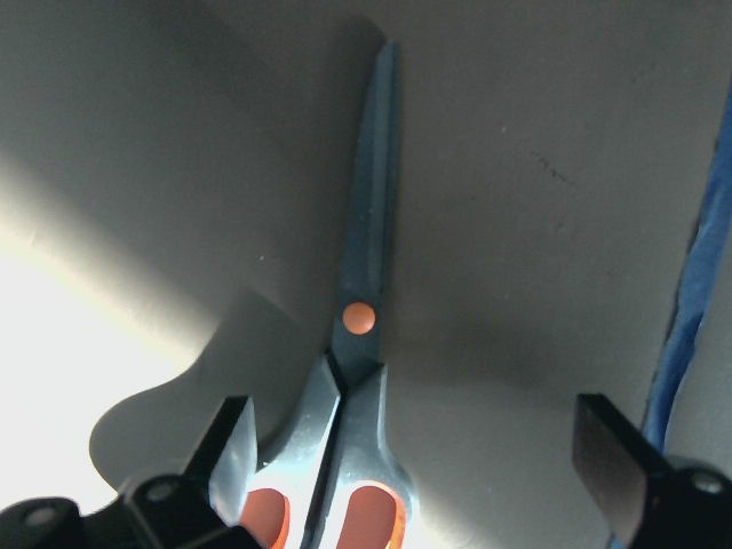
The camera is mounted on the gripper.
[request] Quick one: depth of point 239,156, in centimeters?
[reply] 16.0cm
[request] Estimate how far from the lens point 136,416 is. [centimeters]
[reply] 18.0cm
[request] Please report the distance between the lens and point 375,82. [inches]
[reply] 6.0in
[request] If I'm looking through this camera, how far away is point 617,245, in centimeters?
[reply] 16.6cm
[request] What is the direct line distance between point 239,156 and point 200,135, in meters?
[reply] 0.013m
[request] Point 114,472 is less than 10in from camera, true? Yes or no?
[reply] yes
